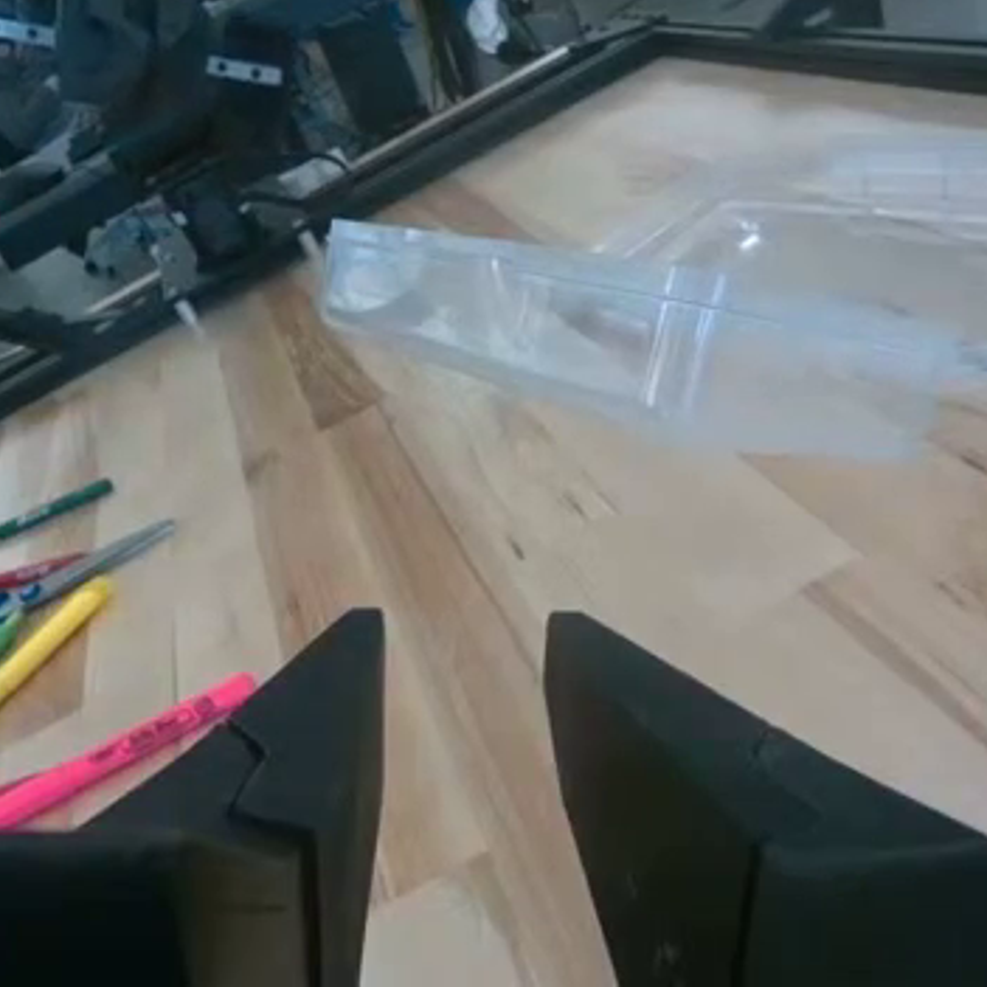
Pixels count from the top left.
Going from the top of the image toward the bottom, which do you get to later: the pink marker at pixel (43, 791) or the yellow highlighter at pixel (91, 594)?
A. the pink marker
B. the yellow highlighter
A

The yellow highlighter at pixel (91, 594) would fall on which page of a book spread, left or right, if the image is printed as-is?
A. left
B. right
A

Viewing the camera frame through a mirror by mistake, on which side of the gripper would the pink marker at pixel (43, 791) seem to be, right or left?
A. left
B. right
B

